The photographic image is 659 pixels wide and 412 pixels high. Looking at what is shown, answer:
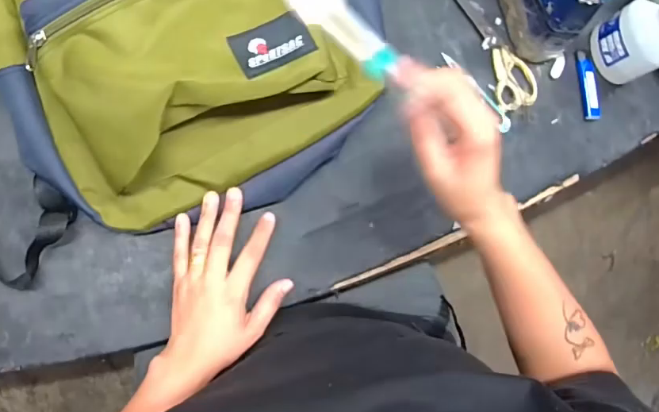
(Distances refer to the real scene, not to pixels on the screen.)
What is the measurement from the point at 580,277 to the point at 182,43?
153.2cm

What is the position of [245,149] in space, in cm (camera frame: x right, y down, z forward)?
(-7.1, -4.8, 40.8)

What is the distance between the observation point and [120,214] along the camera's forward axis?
401 millimetres

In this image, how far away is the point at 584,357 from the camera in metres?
0.36

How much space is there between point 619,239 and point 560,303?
1.31 meters

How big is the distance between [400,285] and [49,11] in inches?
17.81

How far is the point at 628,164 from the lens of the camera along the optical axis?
135.6 cm

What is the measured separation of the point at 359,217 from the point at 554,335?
216 mm

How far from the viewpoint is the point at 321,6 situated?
11.23 inches

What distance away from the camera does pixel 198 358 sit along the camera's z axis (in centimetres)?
38.4

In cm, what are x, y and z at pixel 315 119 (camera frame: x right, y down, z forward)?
(-1.2, -7.4, 41.7)

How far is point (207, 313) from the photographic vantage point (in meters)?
0.39

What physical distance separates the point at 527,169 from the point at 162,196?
1.228 ft

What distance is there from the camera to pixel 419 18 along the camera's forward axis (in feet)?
1.62

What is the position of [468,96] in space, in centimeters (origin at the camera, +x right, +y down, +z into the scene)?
(9.9, -7.1, 32.4)

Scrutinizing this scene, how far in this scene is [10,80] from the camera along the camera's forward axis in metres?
0.36

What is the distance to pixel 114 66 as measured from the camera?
33.1 centimetres
